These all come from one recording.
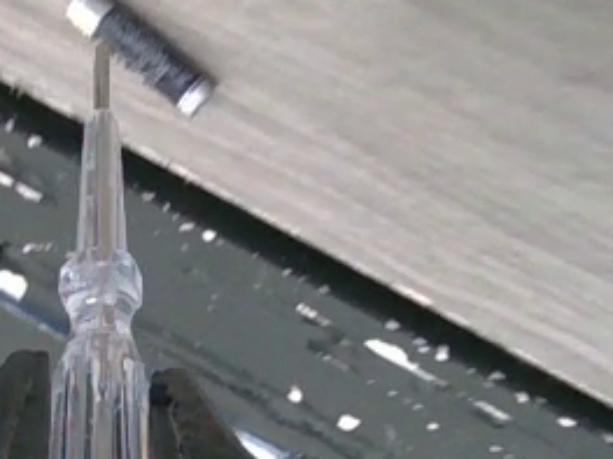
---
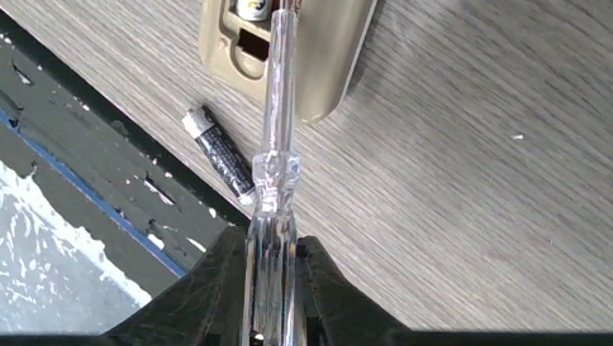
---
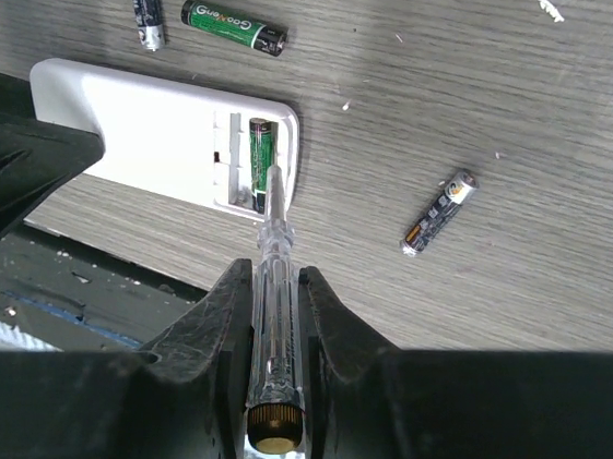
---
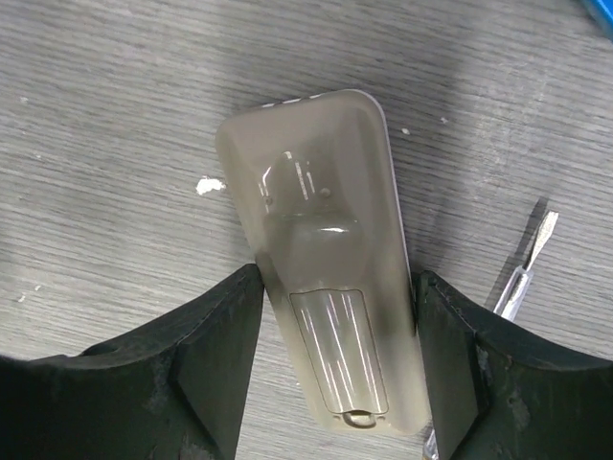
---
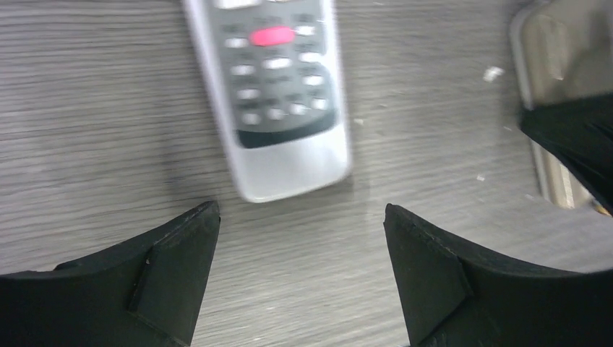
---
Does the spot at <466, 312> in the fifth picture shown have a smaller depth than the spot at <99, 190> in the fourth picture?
yes

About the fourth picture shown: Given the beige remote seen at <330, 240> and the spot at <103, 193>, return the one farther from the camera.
the spot at <103, 193>

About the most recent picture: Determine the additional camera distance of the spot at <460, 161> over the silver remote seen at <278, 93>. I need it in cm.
5.9 cm

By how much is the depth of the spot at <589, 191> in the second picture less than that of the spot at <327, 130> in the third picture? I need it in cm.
5.2 cm

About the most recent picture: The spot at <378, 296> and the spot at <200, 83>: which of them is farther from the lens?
the spot at <378, 296>

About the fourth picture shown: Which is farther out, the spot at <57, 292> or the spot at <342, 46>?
the spot at <57, 292>

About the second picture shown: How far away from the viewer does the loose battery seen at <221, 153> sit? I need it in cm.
20.9 cm

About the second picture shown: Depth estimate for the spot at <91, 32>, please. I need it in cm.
22.8 cm

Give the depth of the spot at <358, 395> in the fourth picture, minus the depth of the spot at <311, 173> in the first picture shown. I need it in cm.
-11.4 cm

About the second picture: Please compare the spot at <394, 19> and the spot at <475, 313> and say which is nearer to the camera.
the spot at <394, 19>

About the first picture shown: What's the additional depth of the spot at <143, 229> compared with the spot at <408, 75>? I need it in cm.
4.5 cm

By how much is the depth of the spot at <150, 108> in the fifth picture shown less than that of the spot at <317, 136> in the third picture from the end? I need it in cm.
7.2 cm

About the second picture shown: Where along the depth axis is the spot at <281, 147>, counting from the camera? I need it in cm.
13.6 cm

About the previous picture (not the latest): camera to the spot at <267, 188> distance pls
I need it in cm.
12.1 cm

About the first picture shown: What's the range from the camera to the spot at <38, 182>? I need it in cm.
29.4 cm

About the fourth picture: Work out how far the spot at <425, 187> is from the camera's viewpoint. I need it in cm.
13.2 cm

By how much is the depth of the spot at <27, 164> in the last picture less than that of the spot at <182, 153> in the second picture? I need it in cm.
11.2 cm

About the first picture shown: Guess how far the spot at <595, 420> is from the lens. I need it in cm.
26.9 cm

